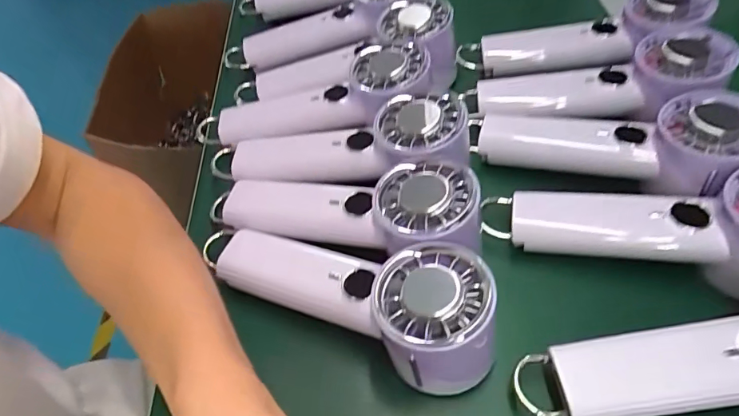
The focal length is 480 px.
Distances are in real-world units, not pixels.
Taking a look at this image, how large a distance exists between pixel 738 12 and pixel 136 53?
4.781 ft

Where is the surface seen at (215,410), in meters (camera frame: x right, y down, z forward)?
(-0.058, 0.076, 0.176)

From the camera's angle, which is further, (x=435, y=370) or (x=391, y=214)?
(x=391, y=214)

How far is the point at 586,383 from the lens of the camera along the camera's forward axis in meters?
0.25

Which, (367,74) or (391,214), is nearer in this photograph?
(391,214)

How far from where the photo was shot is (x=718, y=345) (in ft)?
0.81

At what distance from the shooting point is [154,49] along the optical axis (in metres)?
1.17

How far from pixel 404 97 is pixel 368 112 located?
32mm

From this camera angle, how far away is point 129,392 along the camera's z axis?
380mm

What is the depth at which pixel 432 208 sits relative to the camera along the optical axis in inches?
10.86

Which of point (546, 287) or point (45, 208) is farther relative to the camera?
point (546, 287)

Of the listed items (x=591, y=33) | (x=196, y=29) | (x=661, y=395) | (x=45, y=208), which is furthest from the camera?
(x=196, y=29)

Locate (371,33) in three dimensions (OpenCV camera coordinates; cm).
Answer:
(0.2, -15.4, 42.2)

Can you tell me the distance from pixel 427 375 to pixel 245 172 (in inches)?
7.93

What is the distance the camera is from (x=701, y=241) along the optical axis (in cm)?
28.6

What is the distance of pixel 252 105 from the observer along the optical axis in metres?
0.40

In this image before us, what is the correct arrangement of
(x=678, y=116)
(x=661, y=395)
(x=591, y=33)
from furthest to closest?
(x=591, y=33), (x=678, y=116), (x=661, y=395)

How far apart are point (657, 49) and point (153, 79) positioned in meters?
1.16

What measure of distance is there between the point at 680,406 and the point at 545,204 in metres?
0.13

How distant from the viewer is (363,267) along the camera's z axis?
28.6cm

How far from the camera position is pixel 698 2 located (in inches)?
15.52

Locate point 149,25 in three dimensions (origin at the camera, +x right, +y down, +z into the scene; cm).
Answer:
(-53.4, -44.5, 114.6)

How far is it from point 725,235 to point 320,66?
310mm
